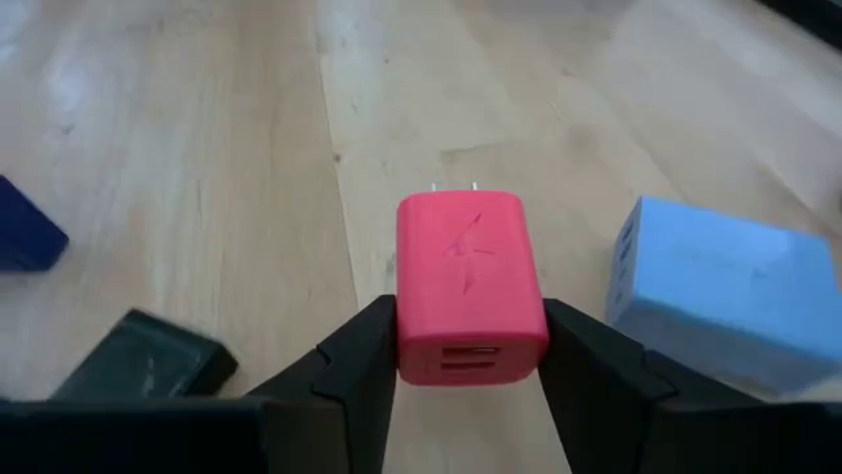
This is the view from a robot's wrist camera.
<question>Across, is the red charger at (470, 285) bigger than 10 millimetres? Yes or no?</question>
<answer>yes</answer>
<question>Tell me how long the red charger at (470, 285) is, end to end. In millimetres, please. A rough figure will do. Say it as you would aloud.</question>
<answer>forty-five millimetres</answer>
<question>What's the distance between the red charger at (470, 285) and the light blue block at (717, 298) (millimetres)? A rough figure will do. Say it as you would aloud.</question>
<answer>seventy-six millimetres</answer>
